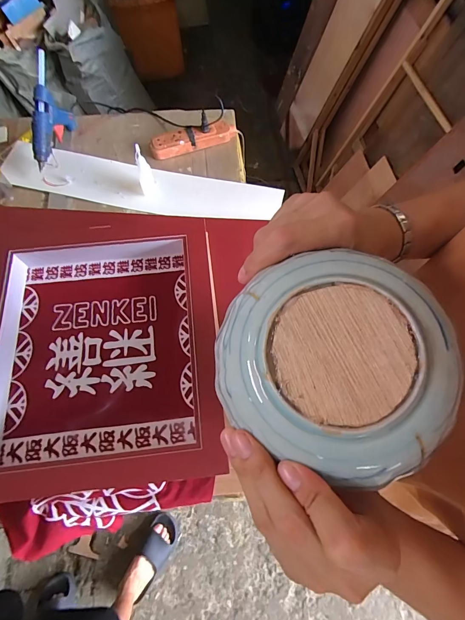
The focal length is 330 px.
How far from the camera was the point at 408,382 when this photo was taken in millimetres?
165

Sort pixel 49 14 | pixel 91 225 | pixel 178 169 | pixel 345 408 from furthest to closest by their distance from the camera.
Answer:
1. pixel 49 14
2. pixel 178 169
3. pixel 91 225
4. pixel 345 408

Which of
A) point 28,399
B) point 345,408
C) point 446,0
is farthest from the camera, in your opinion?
point 446,0

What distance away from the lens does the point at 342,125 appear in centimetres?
163.2

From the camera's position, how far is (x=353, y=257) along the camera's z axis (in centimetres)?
20.0

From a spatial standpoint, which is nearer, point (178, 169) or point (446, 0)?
point (178, 169)

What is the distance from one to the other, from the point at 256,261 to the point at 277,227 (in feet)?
0.087

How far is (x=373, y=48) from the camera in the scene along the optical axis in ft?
4.401

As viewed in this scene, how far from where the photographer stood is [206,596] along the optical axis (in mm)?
1082

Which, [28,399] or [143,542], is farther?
[143,542]

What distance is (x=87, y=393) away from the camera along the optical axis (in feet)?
1.863

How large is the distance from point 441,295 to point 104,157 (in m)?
0.800

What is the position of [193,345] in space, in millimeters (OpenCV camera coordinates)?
(-71, 64, 600)

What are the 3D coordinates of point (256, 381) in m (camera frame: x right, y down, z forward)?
(0.014, 0.040, 0.186)

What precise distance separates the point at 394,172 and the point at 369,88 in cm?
51.2

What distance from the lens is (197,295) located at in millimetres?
640

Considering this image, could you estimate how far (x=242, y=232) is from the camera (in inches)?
27.55

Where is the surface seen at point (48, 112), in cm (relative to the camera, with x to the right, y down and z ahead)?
(-40.5, -43.3, 72.3)

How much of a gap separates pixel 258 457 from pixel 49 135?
2.768 ft

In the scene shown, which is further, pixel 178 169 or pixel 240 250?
pixel 178 169

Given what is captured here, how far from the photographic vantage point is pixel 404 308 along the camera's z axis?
17.6 cm

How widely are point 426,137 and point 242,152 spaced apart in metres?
0.765

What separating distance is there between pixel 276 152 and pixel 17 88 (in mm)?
1225
